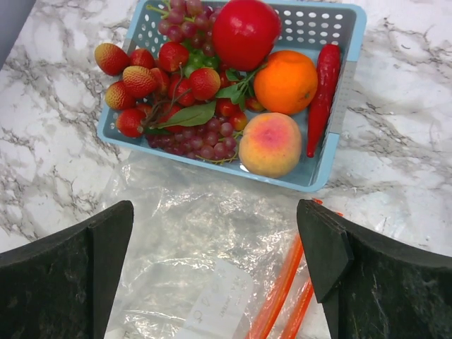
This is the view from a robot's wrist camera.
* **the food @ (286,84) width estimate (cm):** 6.8
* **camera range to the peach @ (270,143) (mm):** 308
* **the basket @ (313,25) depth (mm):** 335
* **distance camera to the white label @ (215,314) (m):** 0.328
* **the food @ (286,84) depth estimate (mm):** 315
